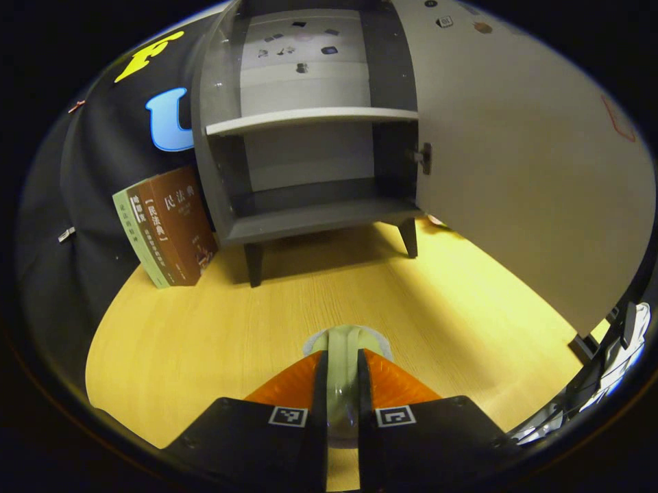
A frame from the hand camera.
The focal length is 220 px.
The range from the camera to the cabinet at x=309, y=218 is 35.7 centimeters.
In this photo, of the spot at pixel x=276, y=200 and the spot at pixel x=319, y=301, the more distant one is the spot at pixel x=276, y=200.
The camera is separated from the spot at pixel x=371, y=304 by 32.7 centimeters.
